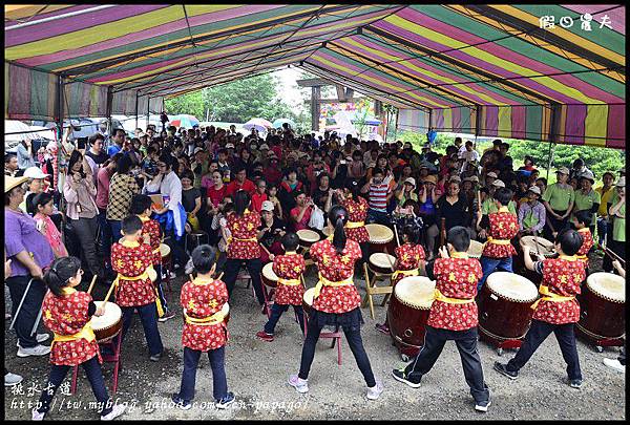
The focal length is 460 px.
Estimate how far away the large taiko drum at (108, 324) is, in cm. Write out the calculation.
Endpoints: (100, 301), (100, 342)
Physical size ≈ 28.7 cm
Size in pixels = 342 - 301 = 41 px
Depth = focal length · physical size / size in pixels = 460 · 28.7 / 41 = 322.0 cm
